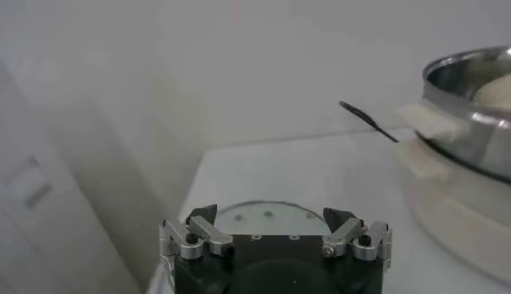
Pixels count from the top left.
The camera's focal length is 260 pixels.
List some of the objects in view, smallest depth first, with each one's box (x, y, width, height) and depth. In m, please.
1. metal steamer pot: [423, 46, 88, 135]; 0.276 m
2. white electric cooking pot: [398, 47, 113, 236]; 0.310 m

